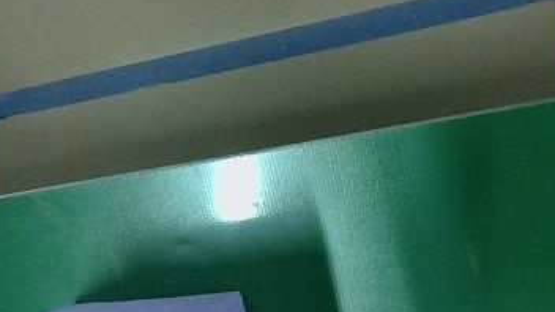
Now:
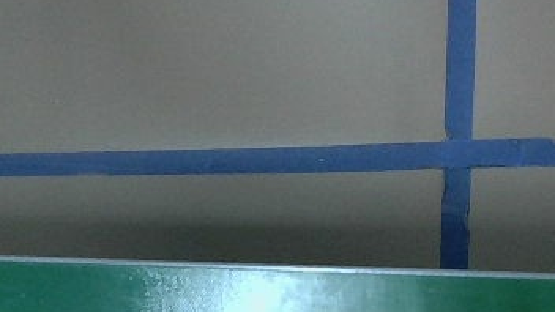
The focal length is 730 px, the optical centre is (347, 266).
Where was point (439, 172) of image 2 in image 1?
[551, 3]
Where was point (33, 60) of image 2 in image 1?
out of view
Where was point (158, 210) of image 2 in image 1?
[235, 109]
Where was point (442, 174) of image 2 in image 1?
out of view
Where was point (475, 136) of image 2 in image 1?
out of view
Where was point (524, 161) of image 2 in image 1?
out of view
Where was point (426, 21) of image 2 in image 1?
out of view
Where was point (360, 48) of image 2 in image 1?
out of view
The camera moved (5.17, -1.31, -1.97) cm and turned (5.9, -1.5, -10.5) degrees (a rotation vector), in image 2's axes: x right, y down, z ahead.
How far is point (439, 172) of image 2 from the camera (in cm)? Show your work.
Match in image 1: (551, 3)
Lens distortion: small
Corrected for the turn = (551, 3) rotated by (-5.9, 1.5, 10.5) degrees = (603, 125)
Disparity in x = 603 - 439 = 164 px
Pixels from centre = 603 - 347 = 256 px
Depth = (focal length * move right - pixels from centre * move ahead) / disparity = (730 * 5.17 - 256 * (-1.97)) / 164 = (3774.1 - (-504.32)) / 164 = 4278.42 / 164 = 26.1 cm
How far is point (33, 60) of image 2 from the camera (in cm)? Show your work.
Match in image 1: out of view, so can't triangulate
Depth by eye ~ 31.8 cm
